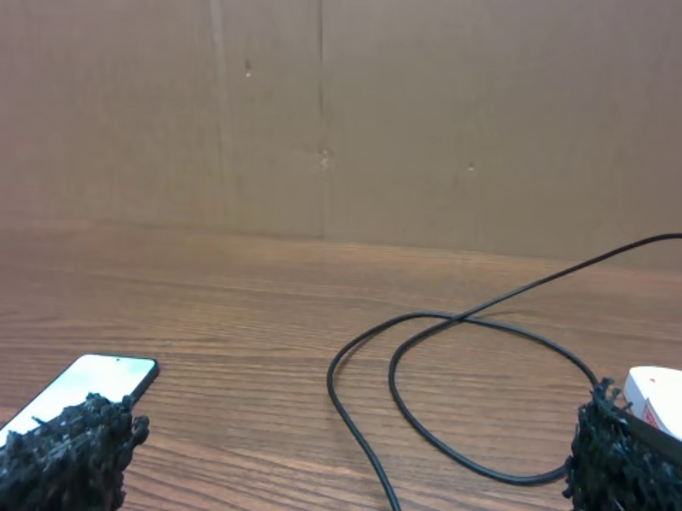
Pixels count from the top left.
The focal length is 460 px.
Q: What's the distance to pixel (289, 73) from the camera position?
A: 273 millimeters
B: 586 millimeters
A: B
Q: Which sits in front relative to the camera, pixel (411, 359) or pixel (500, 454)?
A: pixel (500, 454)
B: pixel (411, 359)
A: A
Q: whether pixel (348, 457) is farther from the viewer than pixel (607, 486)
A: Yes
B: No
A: A
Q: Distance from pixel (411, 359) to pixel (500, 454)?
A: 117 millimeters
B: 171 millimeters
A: A
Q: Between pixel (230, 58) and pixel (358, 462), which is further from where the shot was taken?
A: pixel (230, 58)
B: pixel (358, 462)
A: A
